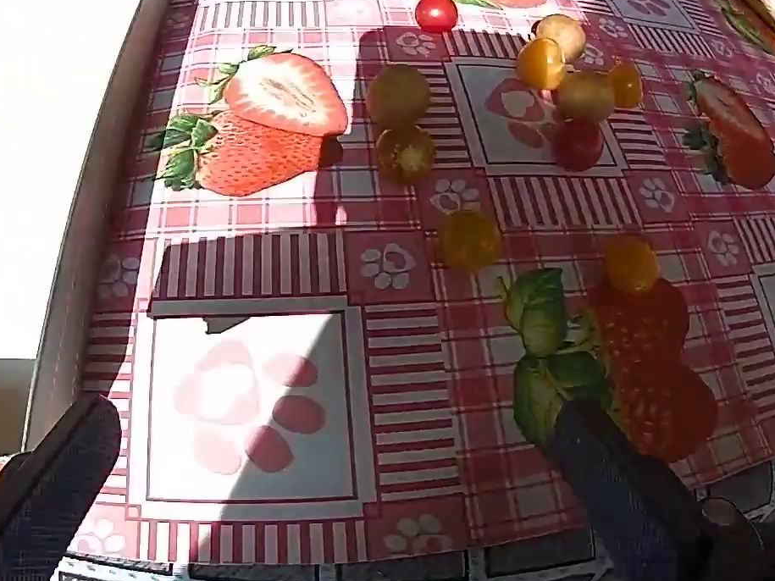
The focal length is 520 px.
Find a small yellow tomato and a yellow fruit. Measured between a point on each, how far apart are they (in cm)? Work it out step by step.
Small yellow tomato: at (628, 259), depth ~ 16.5 cm
Yellow fruit: at (397, 95), depth ~ 19.7 cm
Gap across the image ~ 10.2 cm
Depth gap = 19.7 - 16.5 = 3.2 cm
Straight-line distance = sqrt(gap across the image**2 + depth gap**2) = sqrt(10.2**2 + 3.2**2) = 10.7 cm
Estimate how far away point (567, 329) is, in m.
0.168
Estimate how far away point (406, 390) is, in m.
0.158
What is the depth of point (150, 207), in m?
0.188
